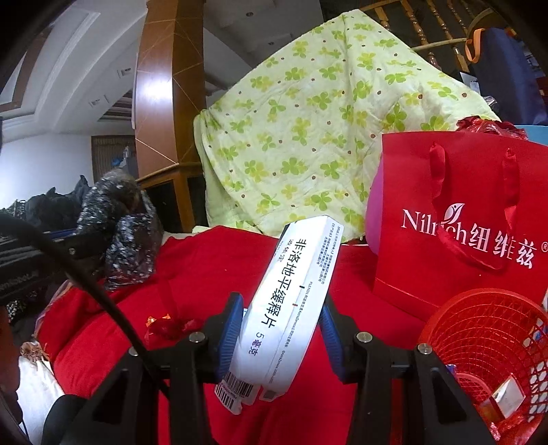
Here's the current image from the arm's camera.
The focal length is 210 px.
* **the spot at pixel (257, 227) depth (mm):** 997
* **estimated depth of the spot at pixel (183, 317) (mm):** 448
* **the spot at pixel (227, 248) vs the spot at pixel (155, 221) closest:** spot at pixel (155, 221)
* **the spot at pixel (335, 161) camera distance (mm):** 956
